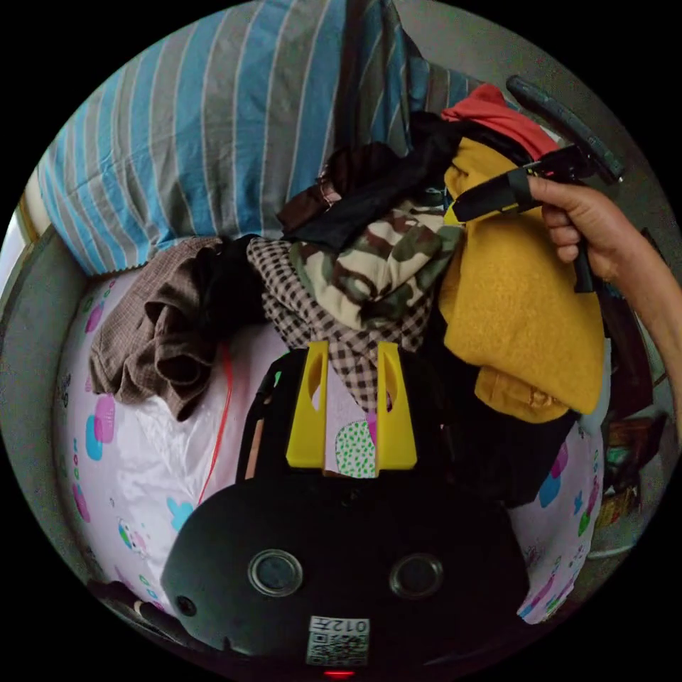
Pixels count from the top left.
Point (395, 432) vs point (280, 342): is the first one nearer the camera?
Yes

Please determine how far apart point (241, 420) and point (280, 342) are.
Straight line: 13 cm.

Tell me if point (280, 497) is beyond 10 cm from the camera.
No

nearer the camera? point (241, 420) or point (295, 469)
Point (295, 469), I think.

